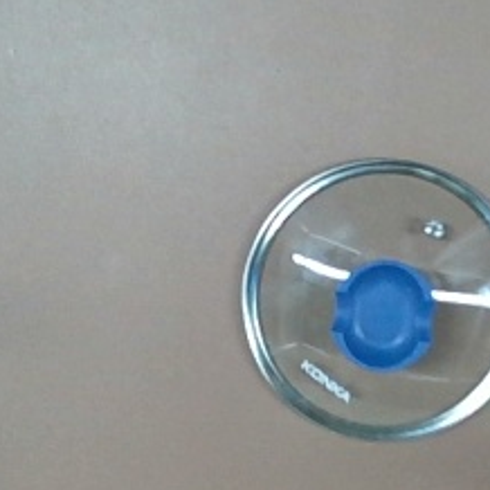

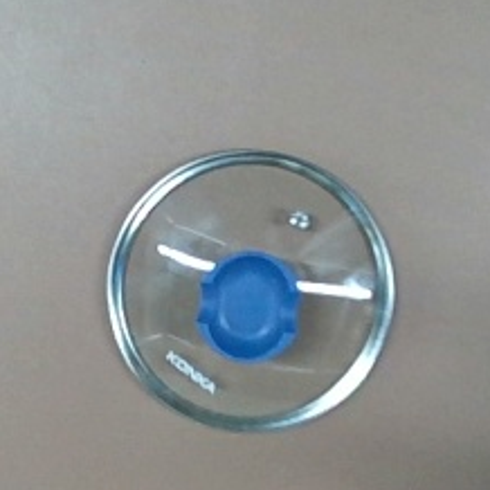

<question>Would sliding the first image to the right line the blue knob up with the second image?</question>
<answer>No.</answer>
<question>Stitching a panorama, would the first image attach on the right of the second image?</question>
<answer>No.</answer>
